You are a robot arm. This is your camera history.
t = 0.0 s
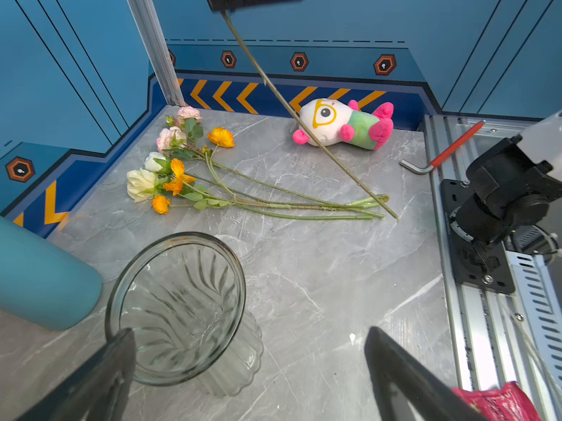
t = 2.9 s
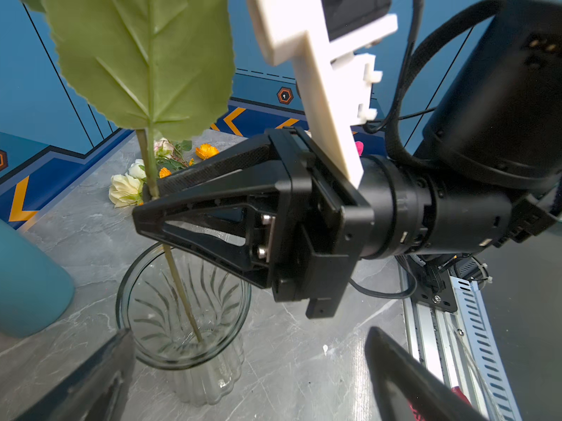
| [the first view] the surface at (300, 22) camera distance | 54.0 centimeters |
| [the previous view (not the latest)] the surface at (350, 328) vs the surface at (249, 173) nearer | the surface at (350, 328) |
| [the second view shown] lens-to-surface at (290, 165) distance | 11.5 centimeters |
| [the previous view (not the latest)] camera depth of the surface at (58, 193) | 46.2 centimeters |
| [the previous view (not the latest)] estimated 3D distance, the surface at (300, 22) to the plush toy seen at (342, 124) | 24.6 centimeters |
